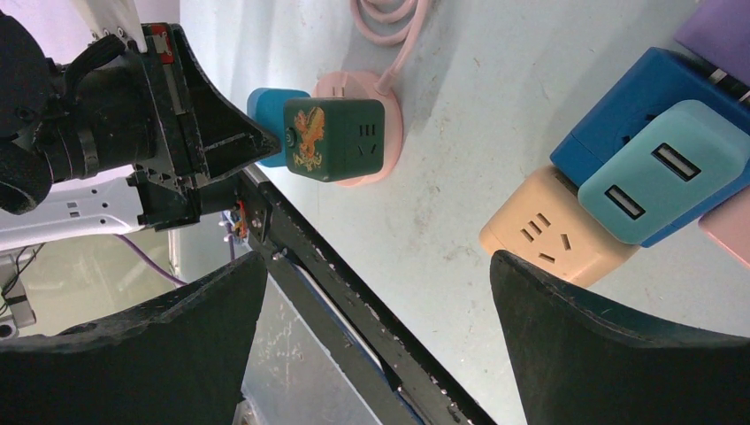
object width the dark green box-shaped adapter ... 7.3 centimeters
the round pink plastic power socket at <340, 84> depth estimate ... 32.3 centimeters
